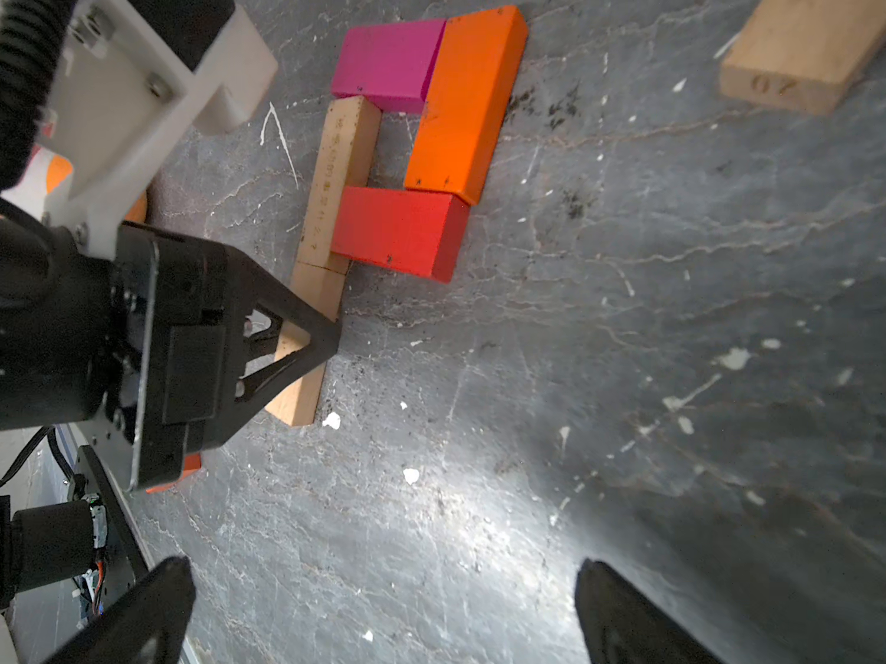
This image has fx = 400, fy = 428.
Input: Horizontal alignment with the orange block at (483, 39) requires moving which way, left or right? Reply in plain English.
Output: Relative to the end effector, the orange block at (483, 39) falls on the right.
Input: how far from the red block at (400, 231) are the gripper tips right now
Reply in plain English.
Output: Right now, the red block at (400, 231) is 116 millimeters from the gripper tips.
Input: Is the magenta block at (384, 69) within a radius of 75 millimeters around the gripper fingertips?
Output: No.
Input: Looking down the gripper's axis, how far ahead of the tips is the orange block at (483, 39)? Reply in plain English.
Output: The fingertips would come level with the orange block at (483, 39) after a forward move of 111 millimeters.
